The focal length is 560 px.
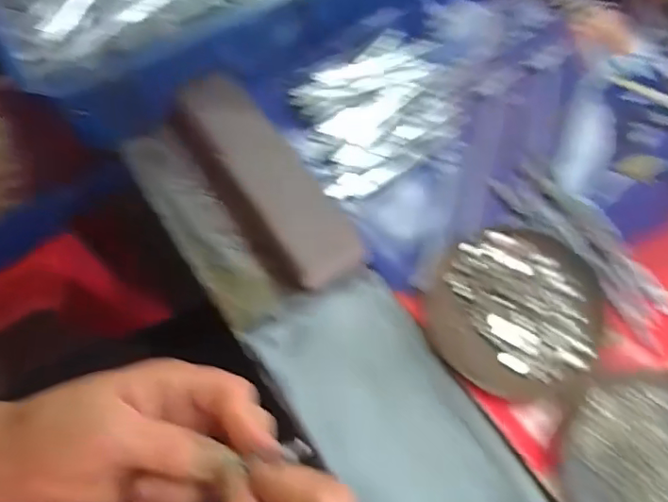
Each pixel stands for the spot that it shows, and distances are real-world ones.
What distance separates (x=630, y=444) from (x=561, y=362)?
5.8cm

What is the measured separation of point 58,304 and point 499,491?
0.568m

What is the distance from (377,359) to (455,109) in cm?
21.9

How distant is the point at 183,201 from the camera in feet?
1.390

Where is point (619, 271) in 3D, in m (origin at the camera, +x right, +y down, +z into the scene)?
(0.197, 0.014, 0.385)

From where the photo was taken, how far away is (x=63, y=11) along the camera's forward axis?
473 millimetres

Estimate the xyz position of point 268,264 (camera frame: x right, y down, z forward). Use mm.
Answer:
(-46, 10, 396)

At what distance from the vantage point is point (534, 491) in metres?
0.320

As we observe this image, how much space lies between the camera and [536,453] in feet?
1.077

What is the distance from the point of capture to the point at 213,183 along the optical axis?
422 millimetres

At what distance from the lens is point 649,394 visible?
1.116 feet

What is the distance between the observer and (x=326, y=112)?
17.54 inches

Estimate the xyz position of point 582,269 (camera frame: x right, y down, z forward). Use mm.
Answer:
(170, 13, 382)

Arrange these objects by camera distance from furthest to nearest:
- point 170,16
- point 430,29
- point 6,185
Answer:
1. point 6,185
2. point 430,29
3. point 170,16

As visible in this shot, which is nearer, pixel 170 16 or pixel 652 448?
pixel 652 448

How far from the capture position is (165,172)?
43.3 cm

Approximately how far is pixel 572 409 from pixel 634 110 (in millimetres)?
258

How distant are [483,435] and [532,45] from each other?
0.339m

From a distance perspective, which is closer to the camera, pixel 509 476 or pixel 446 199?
pixel 509 476

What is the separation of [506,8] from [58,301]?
592mm

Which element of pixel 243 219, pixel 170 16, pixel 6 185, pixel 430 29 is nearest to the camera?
pixel 243 219

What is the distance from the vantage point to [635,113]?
451 mm

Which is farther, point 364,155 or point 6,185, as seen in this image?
point 6,185
